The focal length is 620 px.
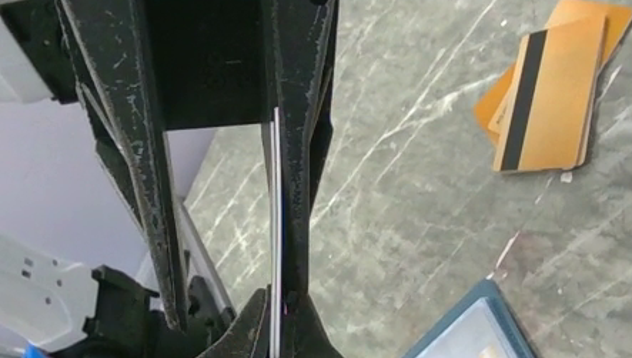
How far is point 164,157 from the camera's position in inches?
5.82

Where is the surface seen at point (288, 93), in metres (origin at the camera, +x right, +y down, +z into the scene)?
(-0.006, -0.020, 0.149)

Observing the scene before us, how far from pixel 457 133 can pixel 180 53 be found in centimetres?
26.8

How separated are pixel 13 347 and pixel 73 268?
0.423 meters

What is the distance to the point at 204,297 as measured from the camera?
25.37 inches

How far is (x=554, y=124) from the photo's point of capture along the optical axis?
337mm

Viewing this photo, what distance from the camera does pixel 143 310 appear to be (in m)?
0.544

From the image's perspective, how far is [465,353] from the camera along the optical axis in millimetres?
327

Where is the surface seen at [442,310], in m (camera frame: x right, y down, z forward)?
(0.076, 0.079, 0.368)

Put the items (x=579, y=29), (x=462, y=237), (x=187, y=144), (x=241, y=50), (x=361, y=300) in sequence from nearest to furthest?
(x=241, y=50), (x=579, y=29), (x=462, y=237), (x=361, y=300), (x=187, y=144)

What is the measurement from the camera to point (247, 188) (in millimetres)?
658

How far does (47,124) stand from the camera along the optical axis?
0.745 m

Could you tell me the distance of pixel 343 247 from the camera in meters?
0.476

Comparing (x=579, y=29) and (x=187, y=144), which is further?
(x=187, y=144)

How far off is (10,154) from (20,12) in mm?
545

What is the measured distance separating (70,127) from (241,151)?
0.227 m

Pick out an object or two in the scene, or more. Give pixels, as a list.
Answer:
- thin silver-grey credit card [274,208]

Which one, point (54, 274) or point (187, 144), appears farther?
point (187, 144)
